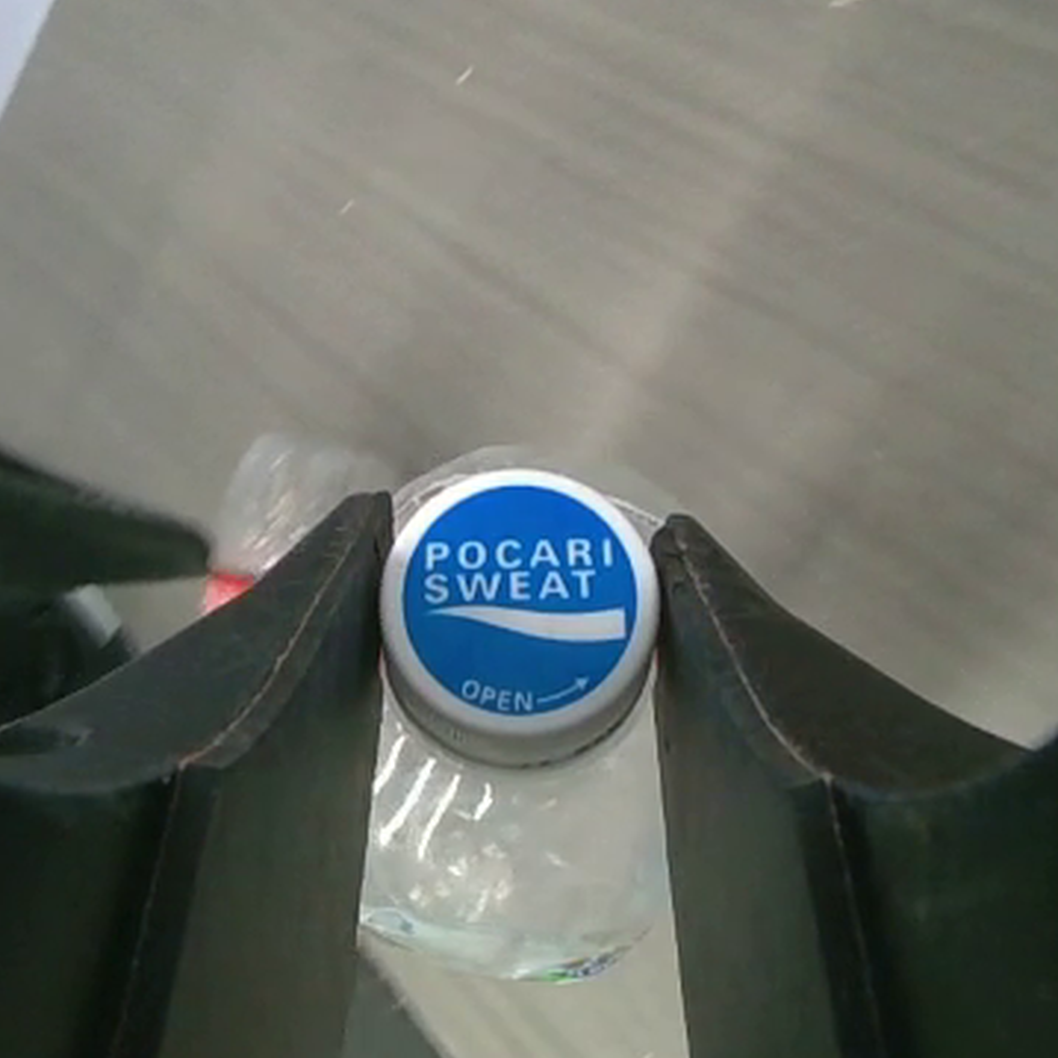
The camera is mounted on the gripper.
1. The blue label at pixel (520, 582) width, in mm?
That'd be about 24mm.
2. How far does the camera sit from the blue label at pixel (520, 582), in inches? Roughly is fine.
It's 5in away.
